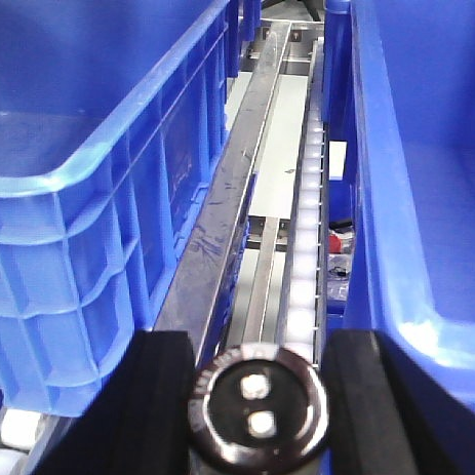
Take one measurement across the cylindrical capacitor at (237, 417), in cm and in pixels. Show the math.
Real size ≈ 2.4 cm
Endpoints: (189, 417), (327, 417)
Size in the image = 327 - 189 = 138 px
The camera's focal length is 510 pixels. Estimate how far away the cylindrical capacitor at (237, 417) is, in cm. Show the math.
Distance from the camera = focal length · real size / size in the image = 510 · 2.4 / 138 = 8.9 cm
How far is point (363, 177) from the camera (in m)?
0.231
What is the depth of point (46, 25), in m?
0.591
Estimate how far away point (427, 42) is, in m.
0.544
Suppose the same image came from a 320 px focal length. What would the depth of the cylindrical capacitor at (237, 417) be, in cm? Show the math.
Distance from the camera = focal length · real size / size in the image = 320 · 2.4 / 138 = 5.6 cm
